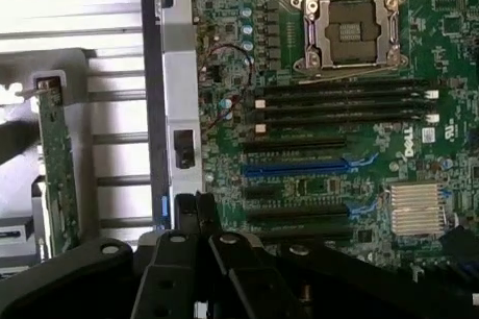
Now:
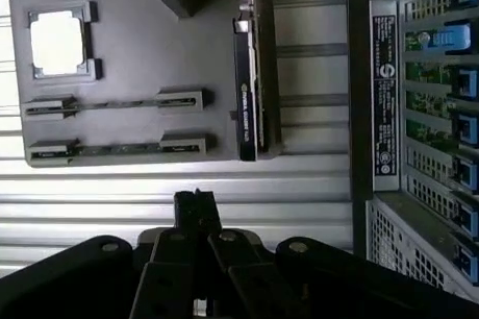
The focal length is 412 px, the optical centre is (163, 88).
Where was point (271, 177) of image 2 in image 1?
hidden
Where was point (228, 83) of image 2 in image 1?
hidden
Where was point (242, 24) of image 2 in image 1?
[40, 185]
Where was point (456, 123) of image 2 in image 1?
hidden
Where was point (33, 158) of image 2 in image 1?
out of view
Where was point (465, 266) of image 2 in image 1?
out of view
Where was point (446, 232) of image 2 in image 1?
out of view
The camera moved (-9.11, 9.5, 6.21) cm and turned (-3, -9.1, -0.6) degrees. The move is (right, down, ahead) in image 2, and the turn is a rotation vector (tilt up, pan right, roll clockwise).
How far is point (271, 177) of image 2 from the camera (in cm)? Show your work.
In image 1: hidden, so can't triangulate
Estimated depth ~ 33.2 cm
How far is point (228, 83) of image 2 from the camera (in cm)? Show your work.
In image 1: hidden, so can't triangulate
Estimated depth ~ 32.3 cm
